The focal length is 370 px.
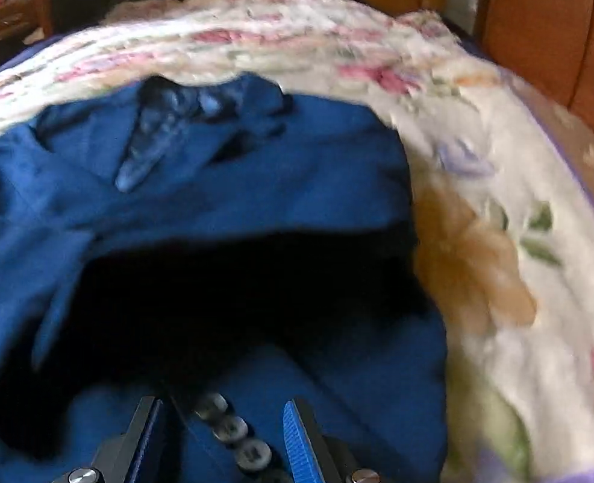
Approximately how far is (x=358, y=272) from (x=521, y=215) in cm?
22.5

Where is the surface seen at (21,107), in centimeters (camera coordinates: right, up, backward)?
(-42.2, 24.6, -45.6)

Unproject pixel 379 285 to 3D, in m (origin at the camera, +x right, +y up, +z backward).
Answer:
(0.046, -0.023, -0.200)

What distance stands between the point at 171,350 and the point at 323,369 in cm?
6.8

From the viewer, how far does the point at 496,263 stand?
26.0cm

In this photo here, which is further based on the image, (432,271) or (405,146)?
(405,146)

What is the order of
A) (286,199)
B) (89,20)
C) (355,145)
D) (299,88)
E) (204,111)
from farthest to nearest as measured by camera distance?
(89,20) > (299,88) > (204,111) > (355,145) > (286,199)

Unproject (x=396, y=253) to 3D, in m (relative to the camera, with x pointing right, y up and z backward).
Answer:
(0.055, -0.005, -0.202)

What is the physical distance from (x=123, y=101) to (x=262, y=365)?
1.184ft

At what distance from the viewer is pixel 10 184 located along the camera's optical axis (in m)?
0.244

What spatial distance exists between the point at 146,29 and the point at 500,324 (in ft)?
3.640

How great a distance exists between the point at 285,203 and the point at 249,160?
6.3 cm

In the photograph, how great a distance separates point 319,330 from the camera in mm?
175

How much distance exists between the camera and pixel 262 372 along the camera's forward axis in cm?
14.6

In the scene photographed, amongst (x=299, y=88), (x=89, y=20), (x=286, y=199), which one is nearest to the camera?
(x=286, y=199)

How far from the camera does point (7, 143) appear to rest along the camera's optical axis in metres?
0.290

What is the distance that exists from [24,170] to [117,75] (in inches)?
14.21

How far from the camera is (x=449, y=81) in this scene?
0.559 m

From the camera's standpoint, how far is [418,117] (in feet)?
1.475

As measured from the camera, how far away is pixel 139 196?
25.0 centimetres

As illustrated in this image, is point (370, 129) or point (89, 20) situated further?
point (89, 20)

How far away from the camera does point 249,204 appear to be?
23.3cm

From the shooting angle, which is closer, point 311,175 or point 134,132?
point 311,175
